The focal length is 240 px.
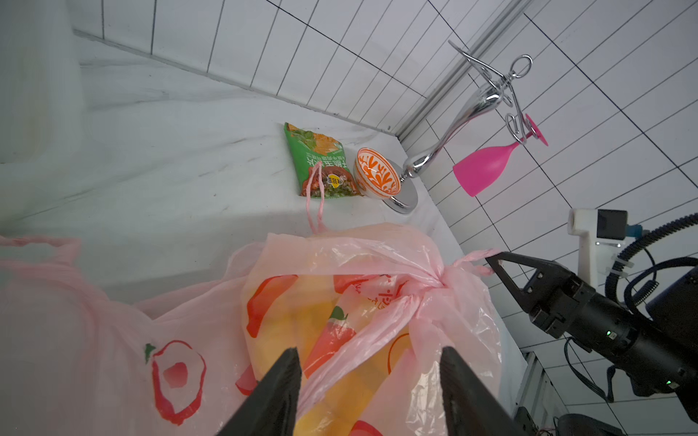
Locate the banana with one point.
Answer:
(325, 325)

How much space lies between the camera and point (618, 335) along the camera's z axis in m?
0.257

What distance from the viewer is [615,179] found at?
1.723 feet

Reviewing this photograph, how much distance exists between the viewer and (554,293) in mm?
286

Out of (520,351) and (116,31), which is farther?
(520,351)

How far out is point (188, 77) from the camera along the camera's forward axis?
0.376 metres

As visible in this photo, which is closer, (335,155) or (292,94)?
(335,155)

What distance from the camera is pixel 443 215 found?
79.2 centimetres

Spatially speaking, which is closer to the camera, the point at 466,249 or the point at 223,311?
the point at 223,311

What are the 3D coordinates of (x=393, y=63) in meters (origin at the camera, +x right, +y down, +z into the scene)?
(0.081, -0.366, 0.615)

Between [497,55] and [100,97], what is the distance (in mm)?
827

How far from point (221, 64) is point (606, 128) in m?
0.798

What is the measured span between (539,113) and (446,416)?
0.737 metres

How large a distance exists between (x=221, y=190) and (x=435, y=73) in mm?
660

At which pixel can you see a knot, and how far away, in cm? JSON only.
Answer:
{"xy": [442, 279], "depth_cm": 21.7}

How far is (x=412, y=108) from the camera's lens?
789 millimetres

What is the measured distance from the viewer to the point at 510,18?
24.70 inches

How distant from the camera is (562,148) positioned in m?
0.582

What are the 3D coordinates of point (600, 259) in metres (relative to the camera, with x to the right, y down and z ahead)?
(0.271, 0.043, 0.277)
